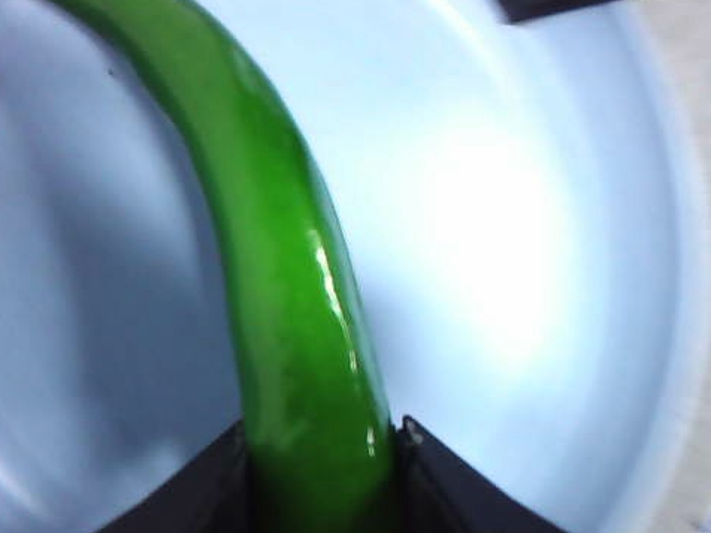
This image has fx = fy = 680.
### Camera-to-pepper located at (287, 330) range?
12.7 cm

### Measure the point at (386, 436) to the pepper located at (287, 330), straight line.
2.8 cm

### The point at (130, 42) and the point at (339, 396): which one is nearer to the camera?
The point at (339, 396)

